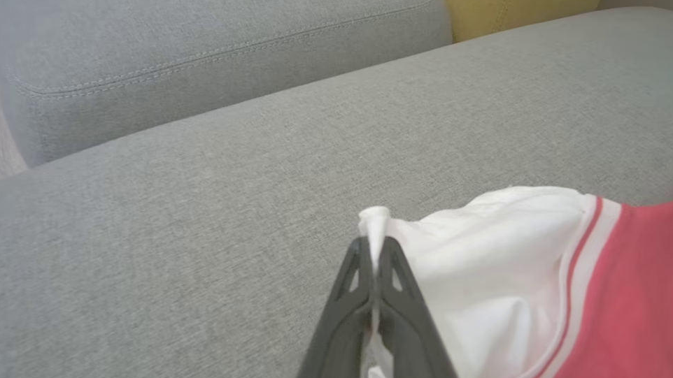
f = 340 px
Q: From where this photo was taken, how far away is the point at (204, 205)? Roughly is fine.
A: 8 in
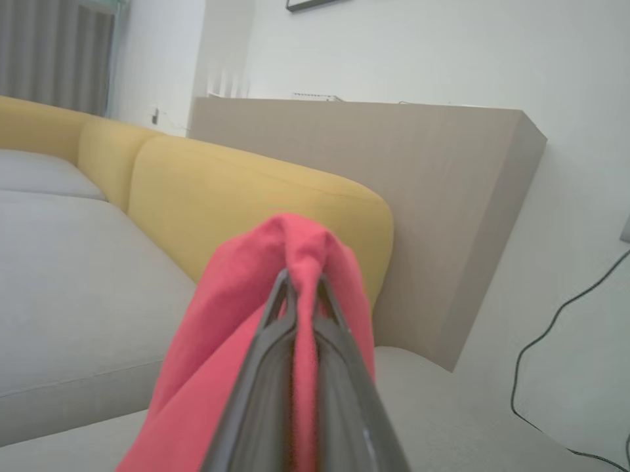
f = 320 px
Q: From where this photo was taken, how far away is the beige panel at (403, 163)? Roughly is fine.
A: 32 in
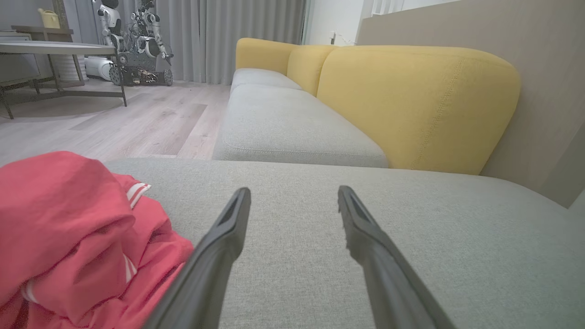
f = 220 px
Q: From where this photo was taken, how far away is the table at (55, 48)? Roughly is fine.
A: 53 in
